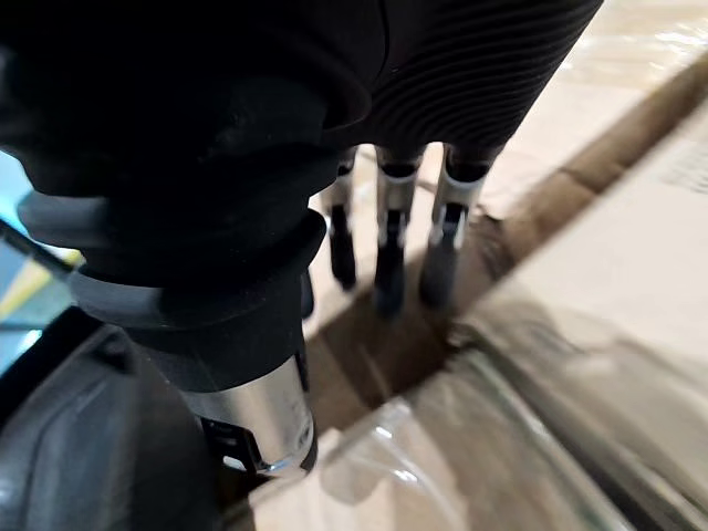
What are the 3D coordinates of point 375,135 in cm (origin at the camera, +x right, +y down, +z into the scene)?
(0.7, -3.3, 7.9)

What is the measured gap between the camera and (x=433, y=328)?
0.399 ft

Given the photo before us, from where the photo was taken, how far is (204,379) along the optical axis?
2.63 inches

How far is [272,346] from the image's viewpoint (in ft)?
0.224

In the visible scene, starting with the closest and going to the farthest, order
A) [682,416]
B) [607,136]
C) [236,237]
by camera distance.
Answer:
[236,237] < [682,416] < [607,136]

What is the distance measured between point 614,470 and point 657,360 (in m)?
0.030

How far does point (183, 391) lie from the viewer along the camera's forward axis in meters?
0.070

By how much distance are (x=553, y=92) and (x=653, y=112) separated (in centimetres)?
4.0

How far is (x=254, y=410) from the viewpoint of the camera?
0.074 m

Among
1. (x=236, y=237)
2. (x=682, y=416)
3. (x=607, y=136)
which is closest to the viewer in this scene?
(x=236, y=237)

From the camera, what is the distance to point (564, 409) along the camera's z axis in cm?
8.7

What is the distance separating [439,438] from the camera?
0.098m

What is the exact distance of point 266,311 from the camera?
6.3 centimetres

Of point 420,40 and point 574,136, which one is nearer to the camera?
point 420,40

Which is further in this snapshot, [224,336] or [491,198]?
[491,198]

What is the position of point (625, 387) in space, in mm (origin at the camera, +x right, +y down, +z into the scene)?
(70, 27, 84)

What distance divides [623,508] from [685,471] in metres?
0.015

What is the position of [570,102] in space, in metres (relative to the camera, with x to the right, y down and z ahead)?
(0.096, -0.076, 0.144)

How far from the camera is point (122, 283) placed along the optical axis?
53 millimetres

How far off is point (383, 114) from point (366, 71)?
0.76 inches

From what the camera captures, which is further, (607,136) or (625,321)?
(607,136)

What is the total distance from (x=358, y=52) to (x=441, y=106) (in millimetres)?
26

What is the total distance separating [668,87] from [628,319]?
10.5cm
